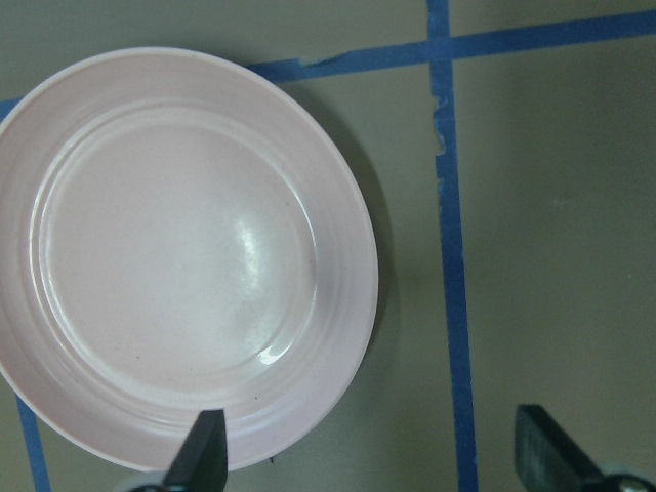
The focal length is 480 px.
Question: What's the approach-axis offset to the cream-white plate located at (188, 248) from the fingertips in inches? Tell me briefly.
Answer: Looks like 3.3 inches.

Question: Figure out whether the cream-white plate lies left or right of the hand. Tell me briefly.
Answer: Left!

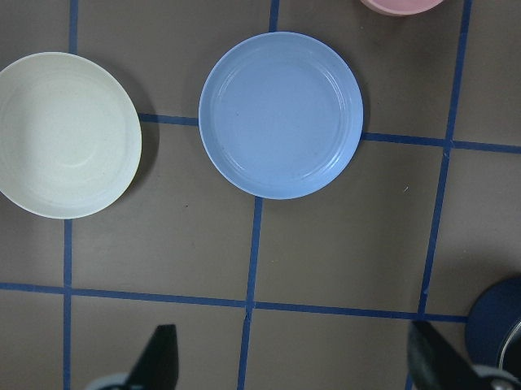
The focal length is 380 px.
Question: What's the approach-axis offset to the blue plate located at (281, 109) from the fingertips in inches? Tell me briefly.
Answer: Looks like 13.2 inches.

